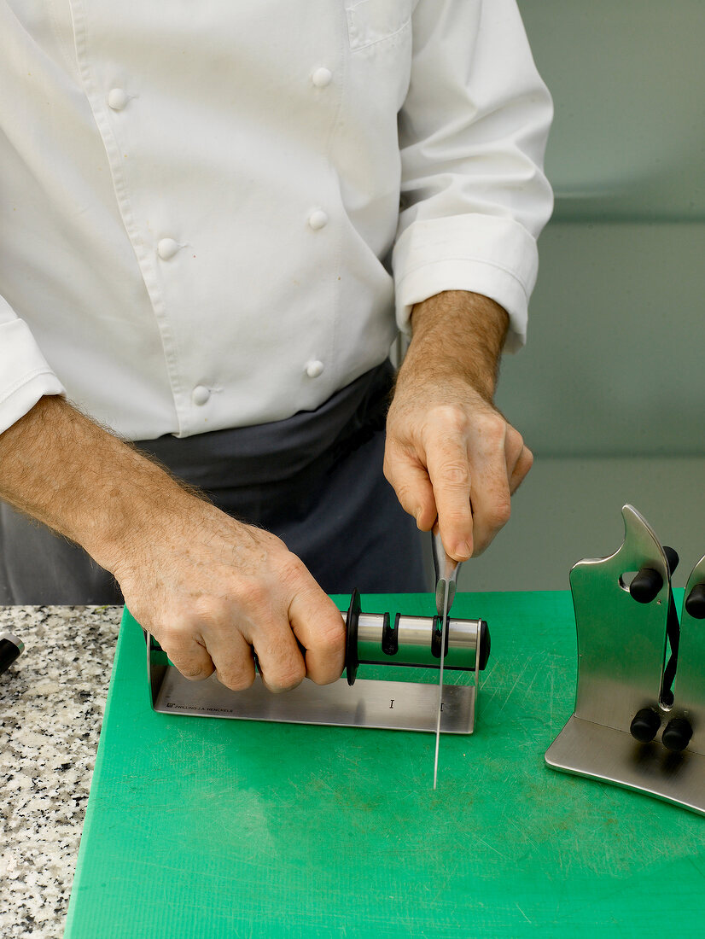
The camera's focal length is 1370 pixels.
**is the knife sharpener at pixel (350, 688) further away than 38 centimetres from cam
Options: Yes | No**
Yes

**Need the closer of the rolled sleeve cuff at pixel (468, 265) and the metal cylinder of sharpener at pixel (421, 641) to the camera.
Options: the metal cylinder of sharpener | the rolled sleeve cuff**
the metal cylinder of sharpener

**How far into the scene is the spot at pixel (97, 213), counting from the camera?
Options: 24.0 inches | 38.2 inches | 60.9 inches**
38.2 inches

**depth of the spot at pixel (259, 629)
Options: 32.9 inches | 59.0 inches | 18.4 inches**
32.9 inches

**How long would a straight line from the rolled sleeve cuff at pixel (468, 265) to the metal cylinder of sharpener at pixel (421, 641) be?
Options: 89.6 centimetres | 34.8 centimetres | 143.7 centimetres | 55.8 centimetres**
34.8 centimetres

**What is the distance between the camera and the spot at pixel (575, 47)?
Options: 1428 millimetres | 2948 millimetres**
1428 millimetres

